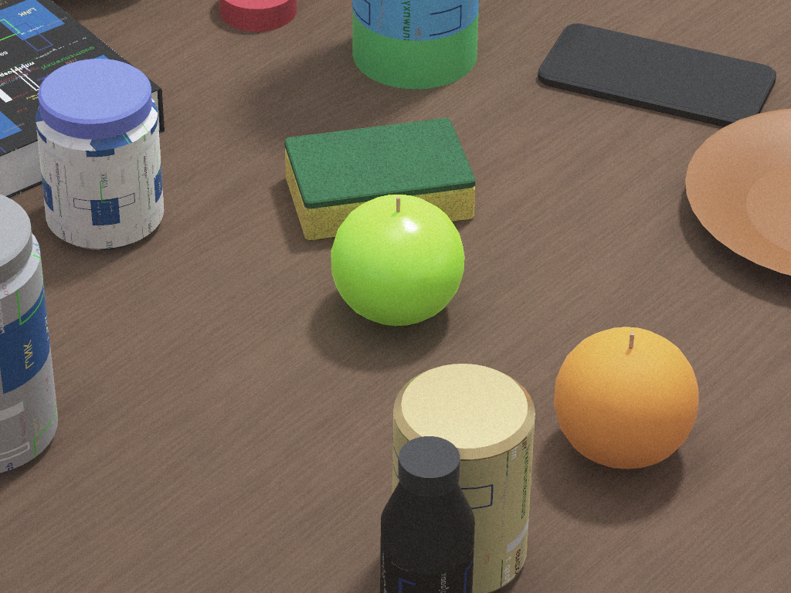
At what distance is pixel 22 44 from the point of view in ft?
5.437

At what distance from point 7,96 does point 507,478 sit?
52.2 centimetres

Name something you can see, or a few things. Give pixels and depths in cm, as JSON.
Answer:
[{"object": "phone", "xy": [656, 75], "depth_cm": 168.4}, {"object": "jar", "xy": [100, 154], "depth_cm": 148.7}]

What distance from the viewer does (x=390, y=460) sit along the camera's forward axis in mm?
1395

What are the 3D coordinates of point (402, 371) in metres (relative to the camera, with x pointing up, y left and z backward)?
(-0.045, -0.004, -1.454)

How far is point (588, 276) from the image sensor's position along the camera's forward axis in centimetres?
152.6

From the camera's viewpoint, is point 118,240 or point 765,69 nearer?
point 118,240

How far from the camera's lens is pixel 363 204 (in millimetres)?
1474

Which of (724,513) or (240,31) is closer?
(724,513)

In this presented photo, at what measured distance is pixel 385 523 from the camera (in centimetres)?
120.9

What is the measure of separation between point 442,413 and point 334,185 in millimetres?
316

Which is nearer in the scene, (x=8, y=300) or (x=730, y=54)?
(x=8, y=300)

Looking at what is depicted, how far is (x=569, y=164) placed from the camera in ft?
5.304

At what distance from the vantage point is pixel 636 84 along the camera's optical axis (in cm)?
167.5

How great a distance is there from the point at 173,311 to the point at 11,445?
0.554 ft

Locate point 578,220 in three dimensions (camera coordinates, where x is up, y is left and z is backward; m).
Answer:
(0.049, -0.118, -1.570)

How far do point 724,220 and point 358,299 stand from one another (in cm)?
25.6

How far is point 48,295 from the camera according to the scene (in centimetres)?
150.7
